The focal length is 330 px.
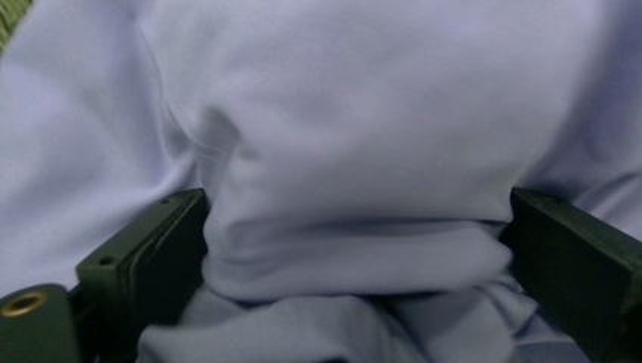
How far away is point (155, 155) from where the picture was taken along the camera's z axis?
10.0 cm

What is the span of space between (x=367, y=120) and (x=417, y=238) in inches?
1.23

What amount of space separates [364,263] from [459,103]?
1.74 inches

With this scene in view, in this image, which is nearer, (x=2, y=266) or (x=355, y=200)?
(x=355, y=200)

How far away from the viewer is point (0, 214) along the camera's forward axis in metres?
0.098

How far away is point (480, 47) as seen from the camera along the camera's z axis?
3.04 inches

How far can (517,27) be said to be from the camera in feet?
0.254

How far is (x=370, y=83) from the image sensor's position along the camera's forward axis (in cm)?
7.6

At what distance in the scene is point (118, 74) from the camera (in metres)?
0.100

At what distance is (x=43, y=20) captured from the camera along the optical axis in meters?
0.098

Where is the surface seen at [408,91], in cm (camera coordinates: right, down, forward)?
(2.0, -2.1, 7.7)

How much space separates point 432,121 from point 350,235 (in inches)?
1.31

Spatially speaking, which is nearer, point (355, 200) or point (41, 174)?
point (355, 200)

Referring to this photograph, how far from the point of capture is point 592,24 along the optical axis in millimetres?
77

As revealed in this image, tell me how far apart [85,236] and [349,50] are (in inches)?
3.57

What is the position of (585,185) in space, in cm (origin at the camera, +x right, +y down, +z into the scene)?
(6.9, 0.1, 8.6)

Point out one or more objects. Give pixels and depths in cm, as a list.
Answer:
- lilac garment (356, 152): 7.4 cm
